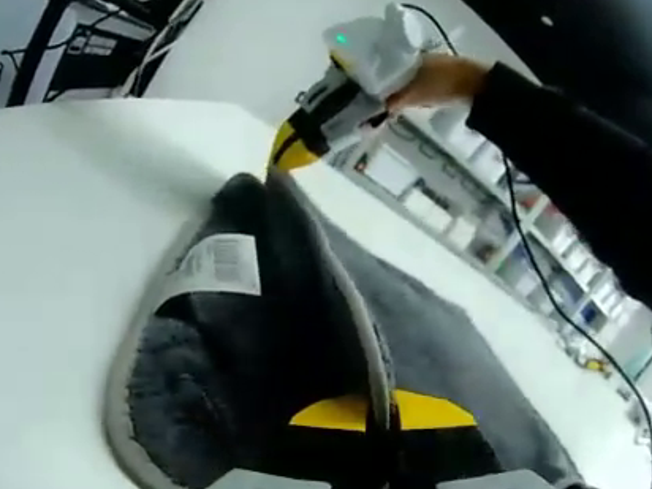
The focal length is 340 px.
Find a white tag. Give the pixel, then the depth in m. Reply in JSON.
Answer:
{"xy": [217, 261], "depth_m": 0.137}

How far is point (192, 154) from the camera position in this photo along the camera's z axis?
0.34 metres

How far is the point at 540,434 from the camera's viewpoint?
0.715 feet

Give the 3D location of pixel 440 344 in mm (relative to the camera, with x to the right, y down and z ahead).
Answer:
(109, 98, 302)

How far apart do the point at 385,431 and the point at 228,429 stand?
0.06 m

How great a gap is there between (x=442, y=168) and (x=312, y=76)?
1420 mm

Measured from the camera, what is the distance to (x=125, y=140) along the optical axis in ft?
0.85

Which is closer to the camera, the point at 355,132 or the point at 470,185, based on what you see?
the point at 355,132

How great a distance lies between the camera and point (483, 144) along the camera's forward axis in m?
2.18

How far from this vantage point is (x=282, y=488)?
5.9 cm

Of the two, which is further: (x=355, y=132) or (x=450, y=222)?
(x=450, y=222)

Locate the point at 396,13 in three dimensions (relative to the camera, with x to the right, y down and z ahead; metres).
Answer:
(0.048, -0.183, 0.214)

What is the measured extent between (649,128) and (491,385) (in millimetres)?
3350

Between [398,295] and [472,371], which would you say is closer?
[472,371]

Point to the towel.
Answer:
[341, 325]

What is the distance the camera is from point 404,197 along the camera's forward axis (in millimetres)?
2621

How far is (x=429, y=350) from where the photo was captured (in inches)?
10.97

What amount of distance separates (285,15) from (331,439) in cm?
288.5

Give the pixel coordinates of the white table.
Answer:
(8, 325)

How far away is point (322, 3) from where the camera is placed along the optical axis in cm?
221.9
